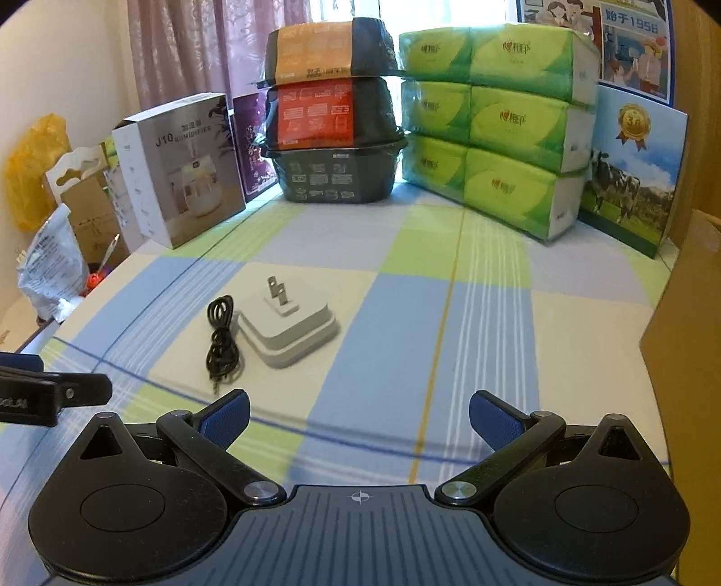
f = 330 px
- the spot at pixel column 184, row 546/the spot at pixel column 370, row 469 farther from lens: spot at pixel column 370, row 469
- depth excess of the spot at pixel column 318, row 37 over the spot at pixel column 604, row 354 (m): 0.098
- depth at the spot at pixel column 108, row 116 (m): 1.245
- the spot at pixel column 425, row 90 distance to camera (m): 0.384
